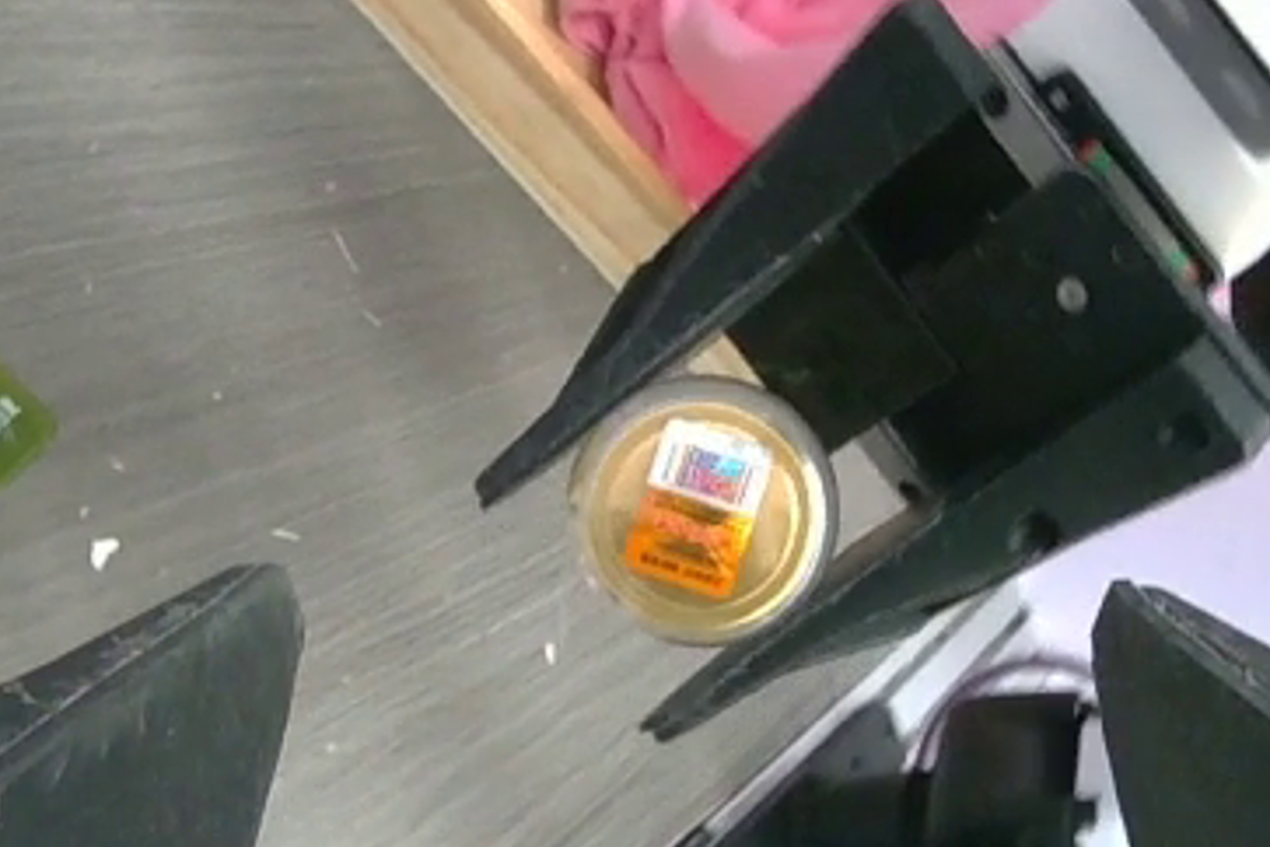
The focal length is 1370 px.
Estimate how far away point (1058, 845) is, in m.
0.514
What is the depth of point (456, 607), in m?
0.501
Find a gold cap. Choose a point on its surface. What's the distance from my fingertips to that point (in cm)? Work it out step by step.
Where the fingertips would meet: at (690, 601), depth ≈ 14.9 cm
Gold cap: at (697, 484), depth ≈ 21.9 cm
Forward = object depth − fingertip depth = 21.9 − 14.9 = 7.0 cm
Right of the fingertips ≈ 0.0 cm
Down from the fingertips ≈ -1.1 cm
Distance = √(forward² + right² + down²) = √(7.0² + 0.0² + (-1.1)²) = 7.1 cm
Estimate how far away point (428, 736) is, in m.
0.474
